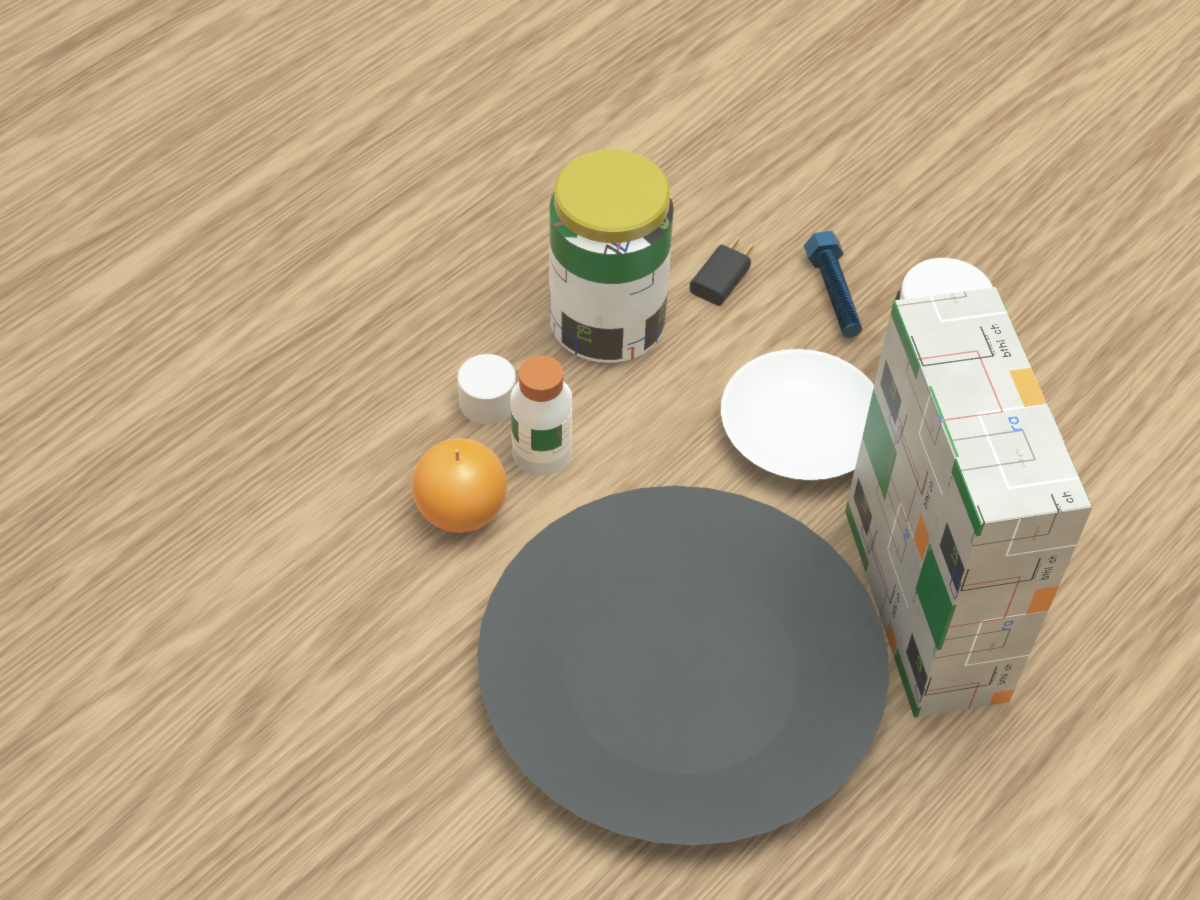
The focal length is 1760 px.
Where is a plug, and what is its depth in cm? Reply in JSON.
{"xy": [721, 273], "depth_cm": 134.2}
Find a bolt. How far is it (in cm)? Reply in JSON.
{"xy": [836, 285], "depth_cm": 133.4}
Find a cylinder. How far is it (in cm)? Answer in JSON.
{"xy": [486, 388], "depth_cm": 125.1}
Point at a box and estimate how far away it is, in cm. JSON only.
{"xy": [961, 500], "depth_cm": 98.3}
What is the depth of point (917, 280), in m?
1.211
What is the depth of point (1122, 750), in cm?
112.5
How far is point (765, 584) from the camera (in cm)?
118.6
